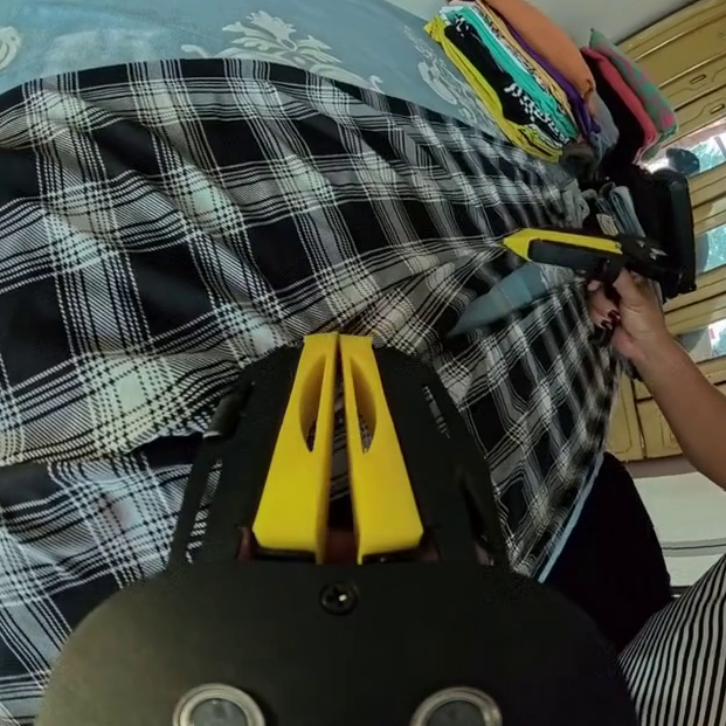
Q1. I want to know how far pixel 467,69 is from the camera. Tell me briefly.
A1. Approximately 0.53 m.

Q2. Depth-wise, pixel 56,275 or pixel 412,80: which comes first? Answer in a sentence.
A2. The nearer one is pixel 56,275.

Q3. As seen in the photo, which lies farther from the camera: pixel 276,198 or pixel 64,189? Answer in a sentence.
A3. Pixel 276,198 is further.

